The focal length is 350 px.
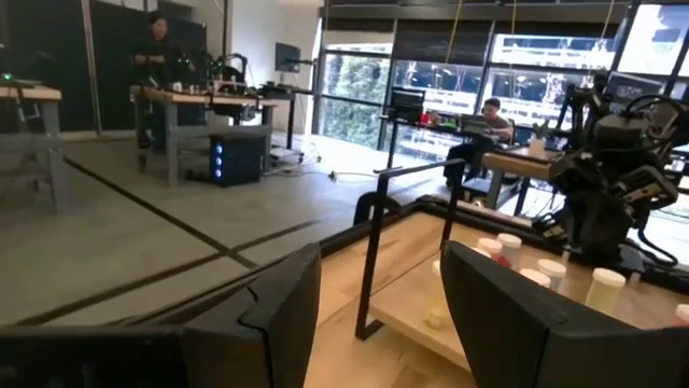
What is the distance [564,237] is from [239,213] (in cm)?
231.0

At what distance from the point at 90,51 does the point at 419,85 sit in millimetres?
3486

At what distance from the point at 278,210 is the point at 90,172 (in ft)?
5.72

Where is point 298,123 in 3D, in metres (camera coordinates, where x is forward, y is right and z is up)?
(4.815, -0.677, 1.017)

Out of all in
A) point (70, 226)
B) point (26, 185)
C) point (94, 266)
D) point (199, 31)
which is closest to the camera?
point (94, 266)

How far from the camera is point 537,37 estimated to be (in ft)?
11.81

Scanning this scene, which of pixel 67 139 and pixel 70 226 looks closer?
pixel 70 226

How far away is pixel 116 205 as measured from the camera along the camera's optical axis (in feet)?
8.03

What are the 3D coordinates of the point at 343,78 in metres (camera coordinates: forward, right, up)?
(4.608, -0.052, 1.572)

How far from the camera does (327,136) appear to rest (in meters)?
4.86

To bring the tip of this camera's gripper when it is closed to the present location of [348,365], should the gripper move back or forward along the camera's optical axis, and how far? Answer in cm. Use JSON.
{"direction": "forward", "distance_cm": 21.7}

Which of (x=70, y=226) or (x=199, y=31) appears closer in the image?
(x=70, y=226)

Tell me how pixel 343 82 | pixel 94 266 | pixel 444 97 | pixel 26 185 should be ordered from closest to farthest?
pixel 94 266
pixel 26 185
pixel 444 97
pixel 343 82

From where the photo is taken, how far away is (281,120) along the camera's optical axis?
13.936ft

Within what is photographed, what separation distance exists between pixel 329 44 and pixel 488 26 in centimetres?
199.6

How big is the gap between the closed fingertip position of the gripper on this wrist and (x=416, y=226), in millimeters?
603

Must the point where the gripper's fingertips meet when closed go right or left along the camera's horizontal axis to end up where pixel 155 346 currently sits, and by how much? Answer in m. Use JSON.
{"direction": "left", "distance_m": 0.030}

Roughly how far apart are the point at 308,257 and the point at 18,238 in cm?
251.9

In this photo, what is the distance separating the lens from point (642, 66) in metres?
3.16

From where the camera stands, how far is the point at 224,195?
2891mm

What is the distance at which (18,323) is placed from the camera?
4.306 ft

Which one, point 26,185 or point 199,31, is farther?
point 199,31

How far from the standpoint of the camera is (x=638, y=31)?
124.73 inches

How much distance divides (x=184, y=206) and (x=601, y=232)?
261.2 cm

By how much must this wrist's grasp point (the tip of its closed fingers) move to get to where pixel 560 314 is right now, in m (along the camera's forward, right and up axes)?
(-0.048, 0.028, -0.002)

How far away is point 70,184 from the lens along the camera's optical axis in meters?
2.67

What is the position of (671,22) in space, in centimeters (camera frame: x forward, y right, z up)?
(304.9, 284.4, 153.9)
